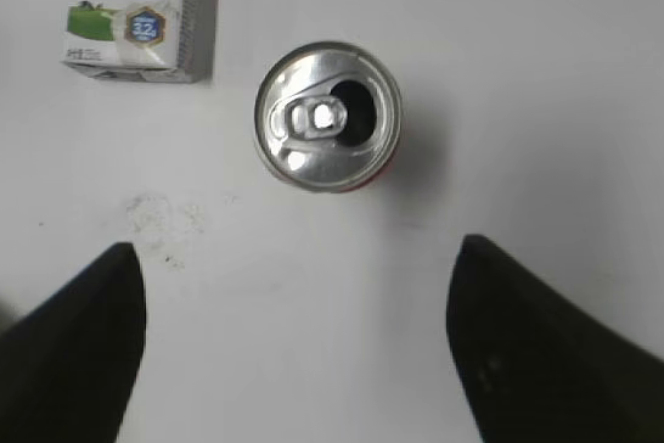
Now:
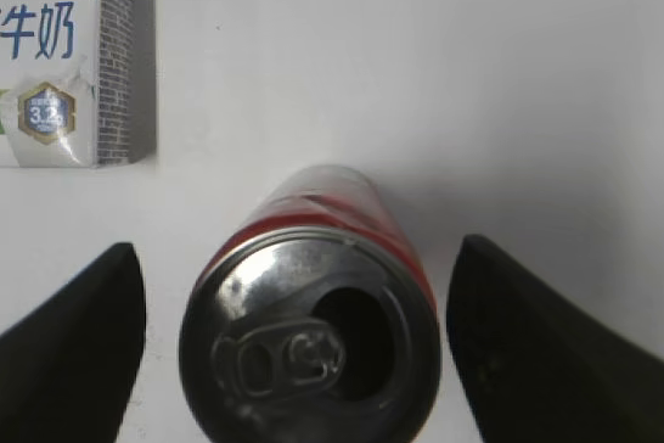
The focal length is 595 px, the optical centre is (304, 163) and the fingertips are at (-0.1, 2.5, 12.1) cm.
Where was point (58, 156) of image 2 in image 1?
[150, 59]
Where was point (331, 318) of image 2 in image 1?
[340, 97]
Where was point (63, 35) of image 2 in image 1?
out of view
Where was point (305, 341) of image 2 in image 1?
[325, 106]
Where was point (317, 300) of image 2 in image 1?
[332, 87]
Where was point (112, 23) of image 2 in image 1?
out of view
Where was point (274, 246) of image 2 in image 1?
[309, 55]
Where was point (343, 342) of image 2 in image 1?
[346, 109]
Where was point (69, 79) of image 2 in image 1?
[163, 5]
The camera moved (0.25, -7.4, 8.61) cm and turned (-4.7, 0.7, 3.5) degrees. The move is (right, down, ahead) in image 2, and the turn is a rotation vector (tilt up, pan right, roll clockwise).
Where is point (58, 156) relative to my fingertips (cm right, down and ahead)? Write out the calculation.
Same point in image 1: (150, 59)
Lens distortion: small
With the camera's turn undone = (150, 59) rotated by (4.7, -0.7, -3.5) degrees = (132, 18)
Parallax in y = 18 - 156 = -138 px
Pixels from centre = 18 - 163 = -145 px
Depth = (focal length · move down - pixels from centre · move ahead) / parallax = (595 · (-7.4) - (-145) · 8.61) / (-138) = (-4403 - (-1248.45)) / (-138) = -3154.55 / (-138) = 22.9 cm
Right of the camera = (x - centre x) · depth / focal length = (58 - 304) · 22.9 / 595 = -9.5 cm
Down from the camera = (y - centre y) · depth / focal length = (156 - 163) · 22.9 / 595 = -0.3 cm
Offset = (right, down, depth) - fingertips = (-9.5, -0.3, 22.9) - (-0.1, 2.5, 12.1) = (-9.4, -2.8, 10.8) cm
Between the fingers? no
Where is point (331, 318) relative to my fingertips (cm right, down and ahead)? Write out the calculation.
Same point in image 1: (340, 97)
Lens distortion: small
With the camera's turn undone = (340, 97) rotated by (4.7, -0.7, -3.5) degrees = (327, 45)
Parallax in y = 45 - 318 = -273 px
Pixels from centre = 45 - 163 = -118 px
Depth = (focal length · move down - pixels from centre · move ahead) / parallax = (595 · (-7.4) - (-118) · 8.61) / (-273) = (-4403 - (-1015.98)) / (-273) = -3387.02 / (-273) = 12.4 cm
Right of the camera = (x - centre x) · depth / focal length = (331 - 304) · 12.4 / 595 = 0.6 cm
Down from the camera = (y - centre y) · depth / focal length = (318 - 163) · 12.4 / 595 = 3.2 cm
Offset = (right, down, depth) - fingertips = (0.6, 3.2, 12.4) - (-0.1, 2.5, 12.1) = (0.7, 0.7, 0.3) cm
Between the fingers? yes
